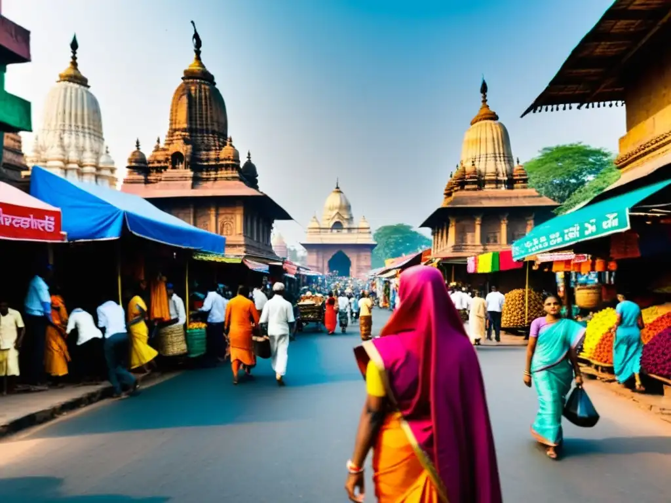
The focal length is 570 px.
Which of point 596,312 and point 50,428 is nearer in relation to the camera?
point 50,428

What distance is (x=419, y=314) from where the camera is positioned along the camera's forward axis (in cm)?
230

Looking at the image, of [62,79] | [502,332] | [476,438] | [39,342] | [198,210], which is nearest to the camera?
[476,438]

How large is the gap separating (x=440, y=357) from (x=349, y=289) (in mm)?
37086

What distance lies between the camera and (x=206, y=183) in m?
28.1

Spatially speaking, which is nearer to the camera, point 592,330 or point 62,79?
point 592,330

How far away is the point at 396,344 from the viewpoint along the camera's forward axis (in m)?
2.29

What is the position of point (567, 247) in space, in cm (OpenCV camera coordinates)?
(439, -7, 1077)

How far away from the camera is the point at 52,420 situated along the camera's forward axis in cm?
614

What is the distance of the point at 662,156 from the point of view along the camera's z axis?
8.54m

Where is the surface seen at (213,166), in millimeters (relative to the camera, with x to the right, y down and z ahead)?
(-6110, -4265, 28531)

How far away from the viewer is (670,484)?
13.1 ft

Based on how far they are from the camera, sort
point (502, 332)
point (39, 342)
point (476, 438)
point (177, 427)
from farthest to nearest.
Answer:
point (502, 332) → point (39, 342) → point (177, 427) → point (476, 438)

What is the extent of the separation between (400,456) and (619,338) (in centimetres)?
629

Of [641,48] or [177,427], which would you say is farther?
[641,48]

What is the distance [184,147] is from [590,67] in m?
22.5

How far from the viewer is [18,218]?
6.24m

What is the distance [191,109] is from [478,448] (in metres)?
30.3

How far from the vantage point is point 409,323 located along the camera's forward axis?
7.73 feet

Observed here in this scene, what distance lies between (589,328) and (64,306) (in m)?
8.05

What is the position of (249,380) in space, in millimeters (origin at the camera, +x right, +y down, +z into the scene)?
(-1289, 1936, 8492)

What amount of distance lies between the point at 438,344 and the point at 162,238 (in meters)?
7.35

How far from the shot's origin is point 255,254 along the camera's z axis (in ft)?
93.1
